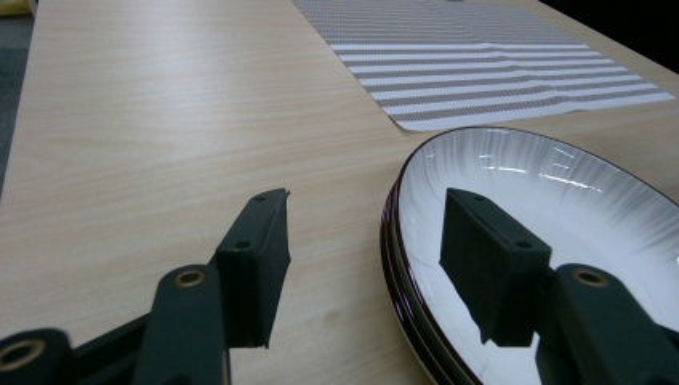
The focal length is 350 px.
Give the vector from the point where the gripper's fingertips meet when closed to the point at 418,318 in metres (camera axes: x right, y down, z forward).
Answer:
(0.018, 0.036, 0.008)

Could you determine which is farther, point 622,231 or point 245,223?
point 622,231

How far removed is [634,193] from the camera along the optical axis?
7.99 inches

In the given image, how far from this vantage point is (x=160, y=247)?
0.558 feet

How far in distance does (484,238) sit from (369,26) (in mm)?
398

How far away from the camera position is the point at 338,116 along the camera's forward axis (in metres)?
0.276

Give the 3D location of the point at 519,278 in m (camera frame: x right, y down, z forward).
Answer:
(0.037, 0.018, 0.071)

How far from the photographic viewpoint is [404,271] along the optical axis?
12.9cm

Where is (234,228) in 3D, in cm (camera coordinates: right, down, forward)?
(-2.4, 0.8, 7.9)

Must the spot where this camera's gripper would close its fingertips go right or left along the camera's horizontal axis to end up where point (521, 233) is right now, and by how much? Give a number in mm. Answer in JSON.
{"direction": "right", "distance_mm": 30}

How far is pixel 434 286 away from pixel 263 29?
309mm

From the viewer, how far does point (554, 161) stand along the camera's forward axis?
21.8cm

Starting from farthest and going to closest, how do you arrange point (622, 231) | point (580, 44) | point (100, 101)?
point (580, 44) → point (100, 101) → point (622, 231)

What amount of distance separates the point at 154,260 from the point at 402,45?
1.134 feet

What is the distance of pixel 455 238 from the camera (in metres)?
0.093

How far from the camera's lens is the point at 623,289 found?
0.062m

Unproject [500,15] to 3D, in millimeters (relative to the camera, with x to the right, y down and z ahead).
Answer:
(262, -290, 563)

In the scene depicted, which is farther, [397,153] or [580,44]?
[580,44]

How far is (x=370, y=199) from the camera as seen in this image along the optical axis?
8.71 inches

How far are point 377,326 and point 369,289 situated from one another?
0.063 ft

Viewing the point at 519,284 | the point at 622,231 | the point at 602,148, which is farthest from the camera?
the point at 602,148

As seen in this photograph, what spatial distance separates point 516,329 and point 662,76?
0.656m

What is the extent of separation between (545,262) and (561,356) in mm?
17

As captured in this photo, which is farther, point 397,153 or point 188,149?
point 397,153

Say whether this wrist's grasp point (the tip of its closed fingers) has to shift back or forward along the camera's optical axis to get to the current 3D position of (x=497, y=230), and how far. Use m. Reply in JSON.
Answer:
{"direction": "back", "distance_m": 0.036}

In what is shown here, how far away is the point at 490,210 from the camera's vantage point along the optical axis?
0.087 metres

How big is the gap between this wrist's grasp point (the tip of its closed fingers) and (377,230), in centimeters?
9.4
